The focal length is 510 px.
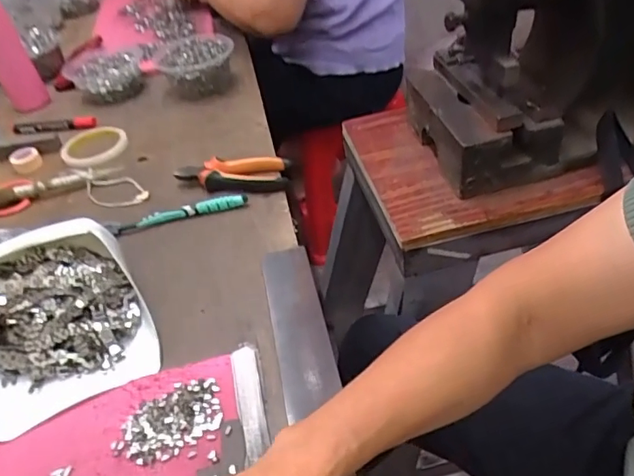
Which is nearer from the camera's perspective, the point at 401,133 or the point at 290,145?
the point at 401,133

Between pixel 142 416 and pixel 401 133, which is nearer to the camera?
pixel 142 416

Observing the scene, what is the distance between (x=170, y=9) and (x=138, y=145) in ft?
2.04

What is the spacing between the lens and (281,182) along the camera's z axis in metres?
0.65

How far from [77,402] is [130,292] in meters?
0.11

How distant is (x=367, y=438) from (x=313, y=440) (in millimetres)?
35

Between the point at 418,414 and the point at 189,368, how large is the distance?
21.1 cm

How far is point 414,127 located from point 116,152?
1.459 ft

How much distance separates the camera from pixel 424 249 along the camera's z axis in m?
0.62

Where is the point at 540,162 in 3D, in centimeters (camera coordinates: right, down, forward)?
(27.7, -9.4, 62.9)

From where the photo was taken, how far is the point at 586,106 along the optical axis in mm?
641

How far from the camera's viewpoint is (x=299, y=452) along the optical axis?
1.046ft

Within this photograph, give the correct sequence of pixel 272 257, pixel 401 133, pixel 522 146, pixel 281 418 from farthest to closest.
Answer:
pixel 401 133
pixel 522 146
pixel 272 257
pixel 281 418

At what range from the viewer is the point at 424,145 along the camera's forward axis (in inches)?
29.21

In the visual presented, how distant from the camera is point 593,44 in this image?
0.59 metres

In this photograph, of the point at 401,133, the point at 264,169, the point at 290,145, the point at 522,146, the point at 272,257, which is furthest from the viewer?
the point at 290,145

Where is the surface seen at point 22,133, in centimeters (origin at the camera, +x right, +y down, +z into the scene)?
(-48.8, -17.4, 86.0)

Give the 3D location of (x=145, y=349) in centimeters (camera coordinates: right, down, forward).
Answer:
(-16.0, 10.4, 48.4)

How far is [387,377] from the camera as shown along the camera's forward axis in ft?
1.17

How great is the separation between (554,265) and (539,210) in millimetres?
287

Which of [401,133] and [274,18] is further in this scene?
[274,18]

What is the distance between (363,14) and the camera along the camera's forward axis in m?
1.17

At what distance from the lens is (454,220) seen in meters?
0.62
